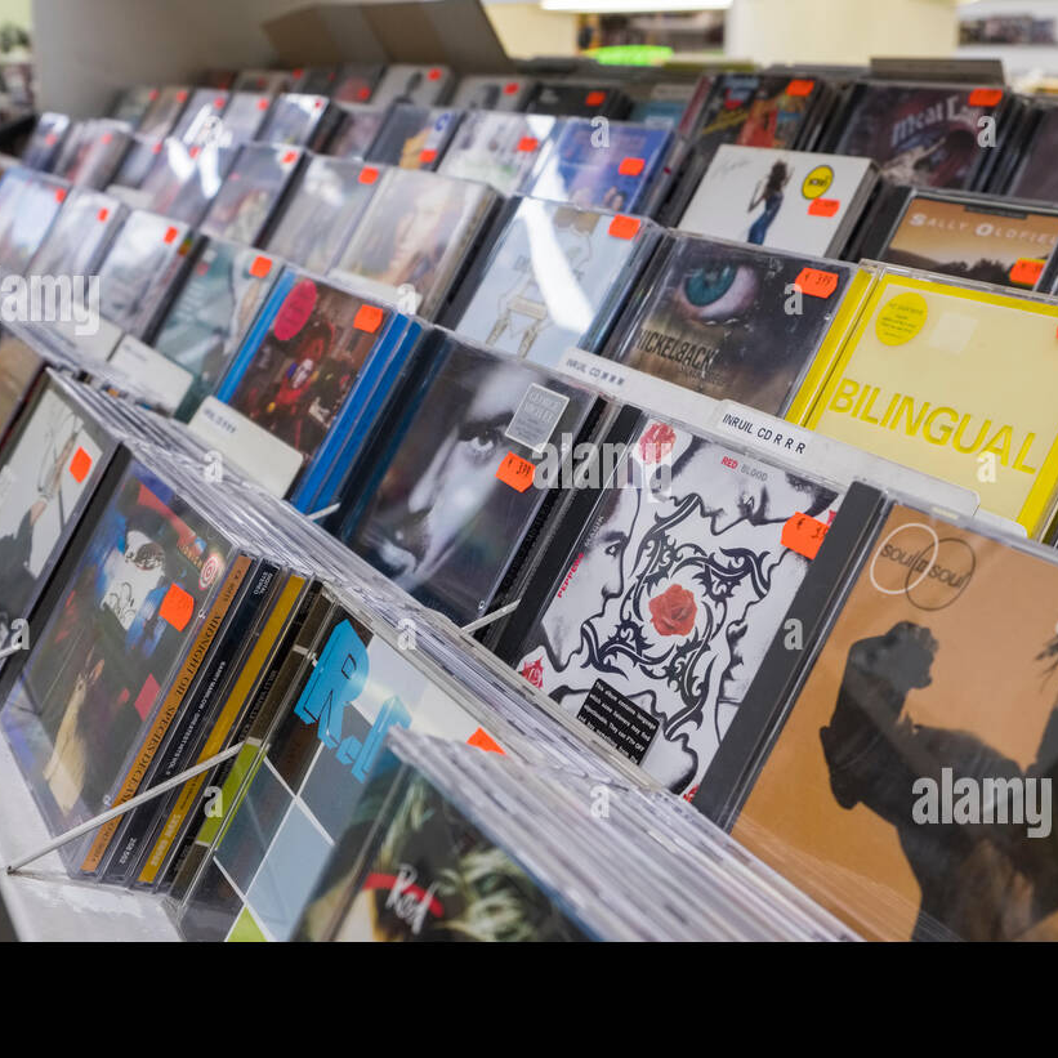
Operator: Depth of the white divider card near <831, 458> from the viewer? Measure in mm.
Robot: It's roughly 532 mm from the lens.
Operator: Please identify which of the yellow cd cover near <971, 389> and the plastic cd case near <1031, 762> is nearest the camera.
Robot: The plastic cd case, it seems.
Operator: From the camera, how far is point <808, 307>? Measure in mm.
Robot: That's 646 mm.
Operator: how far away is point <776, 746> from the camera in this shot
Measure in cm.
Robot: 45.3 cm, roughly.
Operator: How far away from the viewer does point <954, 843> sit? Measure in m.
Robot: I'd say 0.405 m.
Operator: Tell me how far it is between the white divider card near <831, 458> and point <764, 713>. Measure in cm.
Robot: ~11.1 cm
